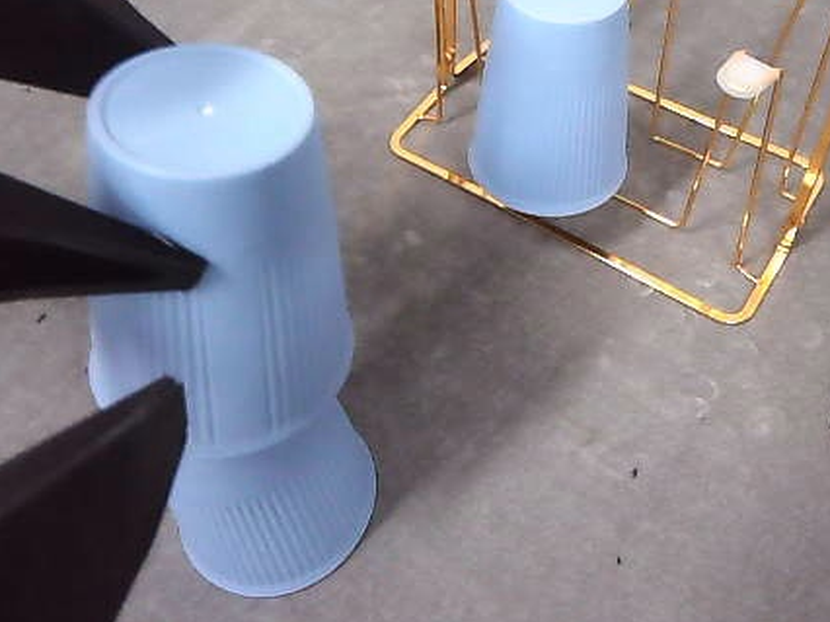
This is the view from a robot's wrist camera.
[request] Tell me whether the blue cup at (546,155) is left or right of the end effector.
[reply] right
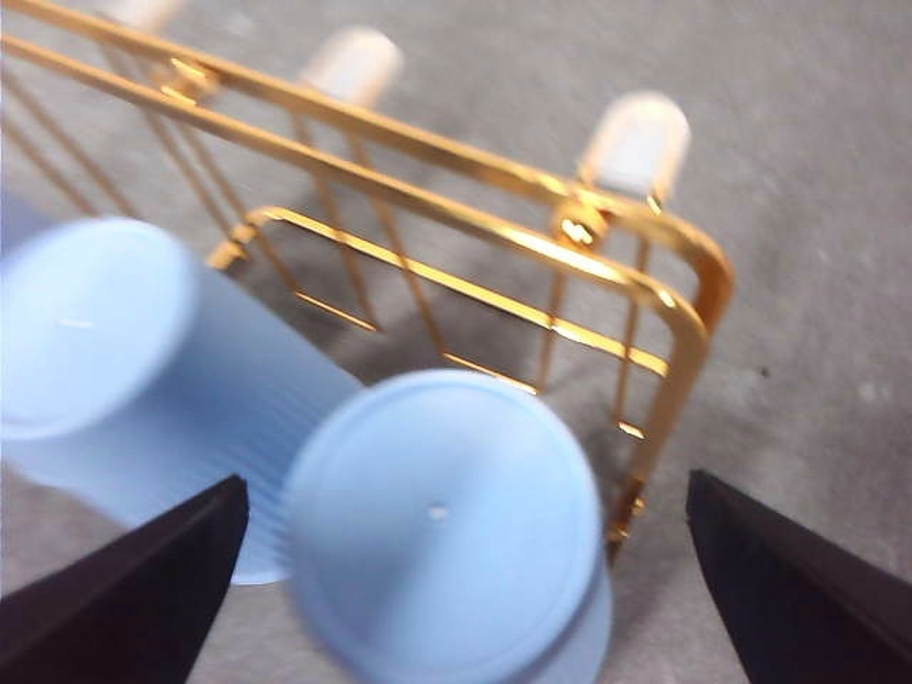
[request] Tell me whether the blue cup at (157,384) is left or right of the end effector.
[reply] left
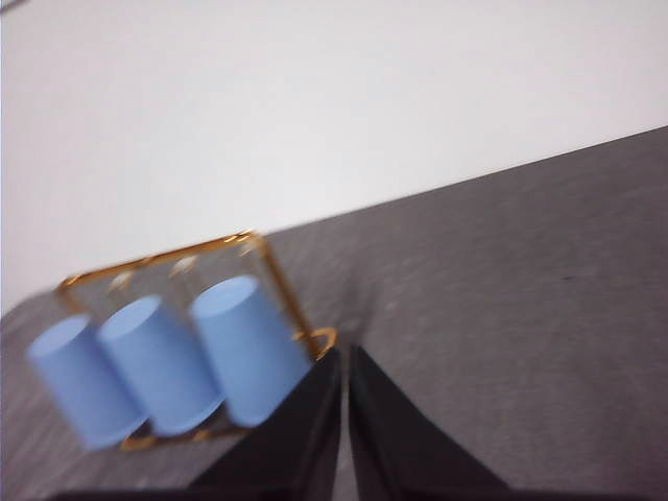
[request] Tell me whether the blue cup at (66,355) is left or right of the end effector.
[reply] left
